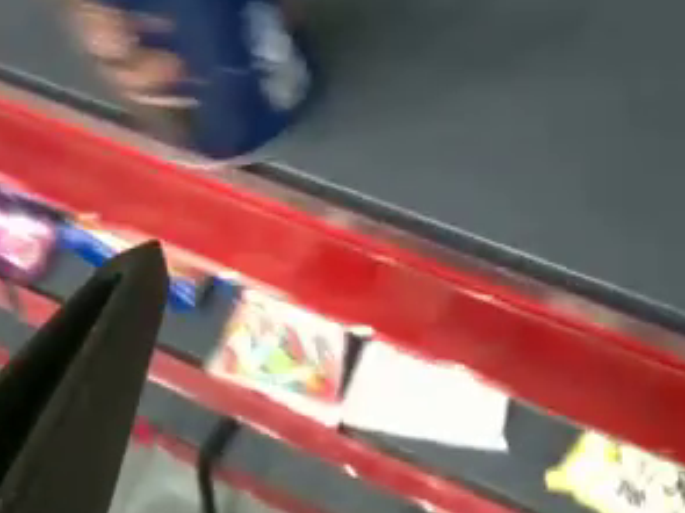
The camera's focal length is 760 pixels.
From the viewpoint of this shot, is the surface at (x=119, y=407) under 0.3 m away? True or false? true
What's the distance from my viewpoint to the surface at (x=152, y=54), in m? Close to 0.191 m.
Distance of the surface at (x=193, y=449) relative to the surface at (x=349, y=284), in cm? That's roughly 89.5 cm.
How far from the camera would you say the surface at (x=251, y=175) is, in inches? It's 10.2 in away.
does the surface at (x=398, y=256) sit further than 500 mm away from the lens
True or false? false
